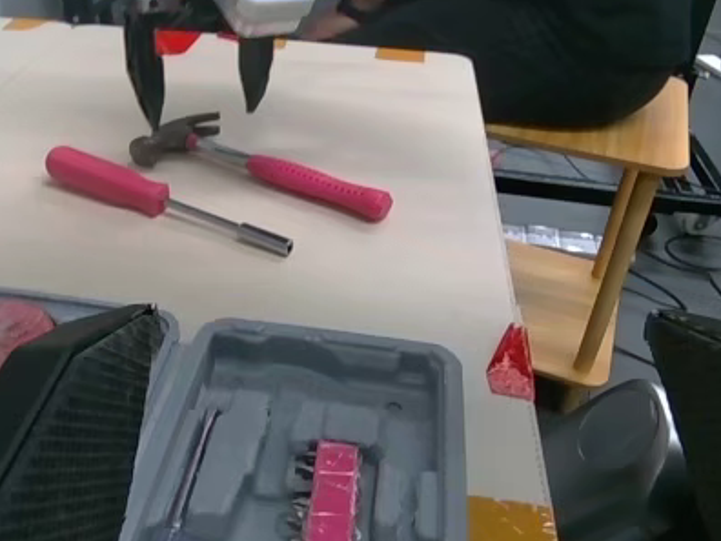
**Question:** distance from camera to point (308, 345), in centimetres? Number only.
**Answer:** 32.6

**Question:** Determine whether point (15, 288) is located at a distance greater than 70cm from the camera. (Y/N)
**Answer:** N

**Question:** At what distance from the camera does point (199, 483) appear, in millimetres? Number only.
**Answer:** 269

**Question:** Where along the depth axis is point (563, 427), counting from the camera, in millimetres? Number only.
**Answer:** 474

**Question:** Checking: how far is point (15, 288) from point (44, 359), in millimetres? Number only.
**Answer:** 295

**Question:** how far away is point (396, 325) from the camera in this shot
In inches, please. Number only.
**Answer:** 14.4

